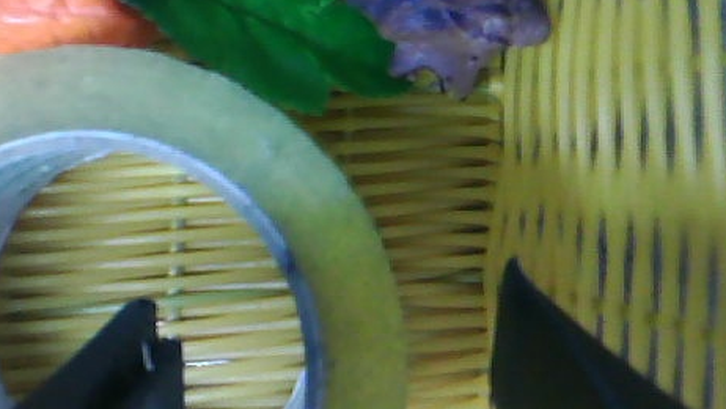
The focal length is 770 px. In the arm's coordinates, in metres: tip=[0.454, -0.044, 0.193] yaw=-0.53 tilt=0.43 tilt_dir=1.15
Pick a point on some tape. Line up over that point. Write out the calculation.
Tape: pixel (354, 299)
Spot straight below the gripper: (340, 334)
Gap right in the image ≈ 0.002 m
Gap up in the image ≈ 0.006 m
Image right, in the arm's axes = (cos(yaw), sin(yaw)) = (cos(-0.53), sin(-0.53)) = (0.863, -0.506)
Image up, in the arm's axes = (-sin(yaw), cos(yaw)) = (0.506, 0.863)
Move = gap right * image right + gap up * image up = 0.002 * (0.863, -0.506) + 0.006 * (0.506, 0.863) = (0.005, 0.004) m
Target = tip + move = (0.454, -0.044) + (0.005, 0.004) = (0.459, -0.040) m
Length of the move = sqrt(0.005^2 + 0.004^2) = 0.006 m
Lined up before moving (within 0.02 m)? 0.006 < 0.02, so yes
